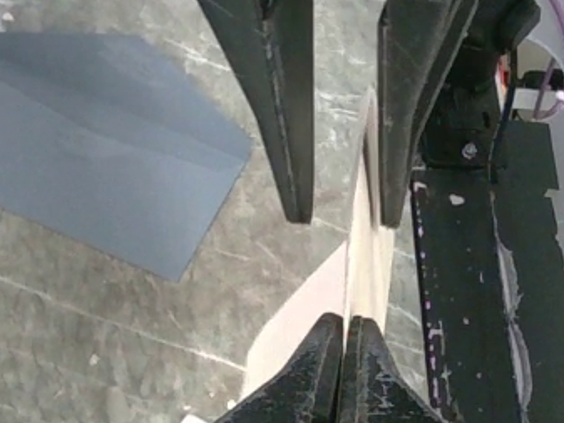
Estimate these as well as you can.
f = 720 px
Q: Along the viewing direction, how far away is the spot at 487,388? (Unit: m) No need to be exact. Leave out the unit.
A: 0.49
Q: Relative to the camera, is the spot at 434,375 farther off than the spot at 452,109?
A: nope
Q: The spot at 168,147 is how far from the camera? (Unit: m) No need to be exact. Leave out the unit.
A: 0.57
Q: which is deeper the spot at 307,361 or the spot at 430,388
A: spot at 430,388
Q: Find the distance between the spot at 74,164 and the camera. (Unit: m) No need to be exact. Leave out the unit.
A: 0.56
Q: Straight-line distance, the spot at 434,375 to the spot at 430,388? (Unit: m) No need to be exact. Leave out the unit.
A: 0.01
